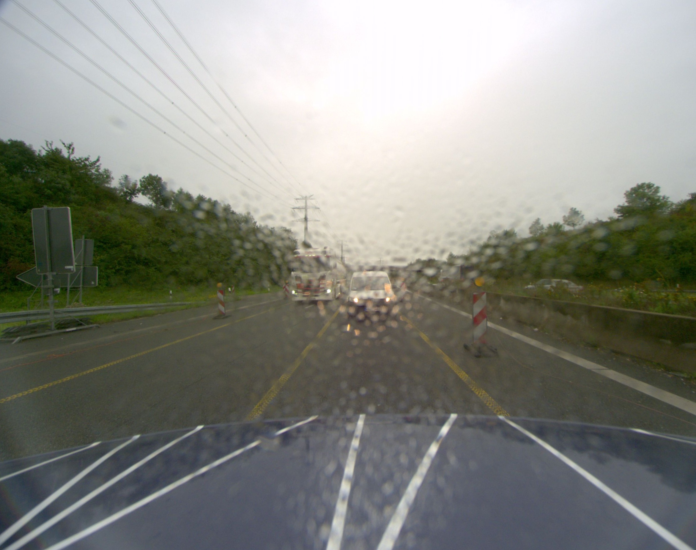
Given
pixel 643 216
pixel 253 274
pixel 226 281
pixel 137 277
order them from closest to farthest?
pixel 137 277 → pixel 226 281 → pixel 253 274 → pixel 643 216

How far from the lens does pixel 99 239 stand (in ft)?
85.1

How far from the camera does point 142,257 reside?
2693 centimetres

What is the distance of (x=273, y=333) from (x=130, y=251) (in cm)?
2598

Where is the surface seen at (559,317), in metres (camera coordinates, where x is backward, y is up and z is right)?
(-6.40, -1.05, 5.27)

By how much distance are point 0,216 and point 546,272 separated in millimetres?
68665

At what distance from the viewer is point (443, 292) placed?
1796 cm

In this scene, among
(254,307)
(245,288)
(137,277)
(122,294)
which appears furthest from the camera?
(245,288)

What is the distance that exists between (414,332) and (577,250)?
5618cm

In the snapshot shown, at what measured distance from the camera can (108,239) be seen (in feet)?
86.9

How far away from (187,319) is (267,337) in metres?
6.52

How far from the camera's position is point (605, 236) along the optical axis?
132 feet

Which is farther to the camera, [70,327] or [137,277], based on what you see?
[137,277]

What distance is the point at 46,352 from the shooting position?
7273 mm

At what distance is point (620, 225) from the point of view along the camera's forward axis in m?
45.9

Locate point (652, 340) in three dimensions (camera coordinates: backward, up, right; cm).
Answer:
(-413, -108, 499)

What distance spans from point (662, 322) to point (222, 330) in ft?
36.5

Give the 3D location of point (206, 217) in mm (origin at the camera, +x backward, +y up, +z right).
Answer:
(-55089, 11198, -27704)

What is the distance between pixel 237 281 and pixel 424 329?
33.7 metres

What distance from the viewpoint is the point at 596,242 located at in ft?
135

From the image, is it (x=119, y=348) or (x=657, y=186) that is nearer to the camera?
(x=119, y=348)

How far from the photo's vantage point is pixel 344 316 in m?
11.5

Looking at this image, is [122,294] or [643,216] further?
[643,216]
